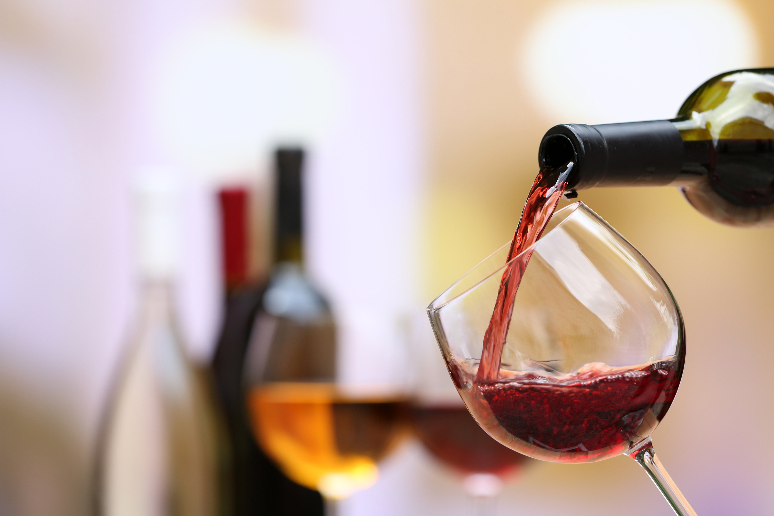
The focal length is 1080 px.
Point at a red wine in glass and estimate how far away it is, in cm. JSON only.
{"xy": [583, 409], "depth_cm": 46.8}
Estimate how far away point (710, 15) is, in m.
1.30
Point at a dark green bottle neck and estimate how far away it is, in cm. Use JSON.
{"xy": [289, 207], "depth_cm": 100.4}
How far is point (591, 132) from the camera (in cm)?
44.4
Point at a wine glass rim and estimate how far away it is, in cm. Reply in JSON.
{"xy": [529, 248], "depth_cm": 47.0}
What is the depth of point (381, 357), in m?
0.92
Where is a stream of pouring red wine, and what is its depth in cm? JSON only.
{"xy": [517, 267], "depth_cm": 47.1}
